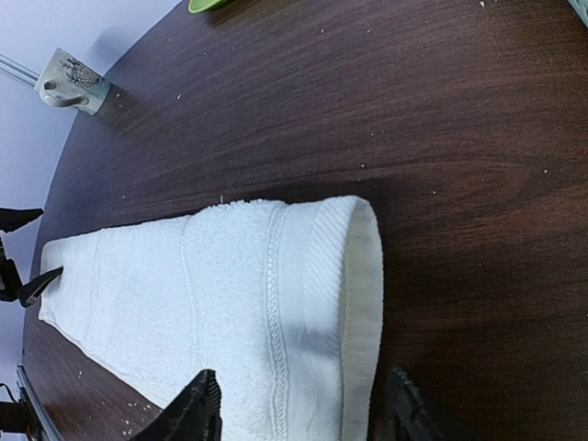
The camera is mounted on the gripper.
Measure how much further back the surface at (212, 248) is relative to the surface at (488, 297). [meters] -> 0.049 m.
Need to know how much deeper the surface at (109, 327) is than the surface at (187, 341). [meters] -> 0.058 m.
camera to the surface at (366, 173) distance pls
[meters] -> 0.139 m.
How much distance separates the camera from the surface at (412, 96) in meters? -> 0.136 m.
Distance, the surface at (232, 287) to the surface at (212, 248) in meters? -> 0.024 m.
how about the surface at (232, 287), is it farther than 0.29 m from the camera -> No.
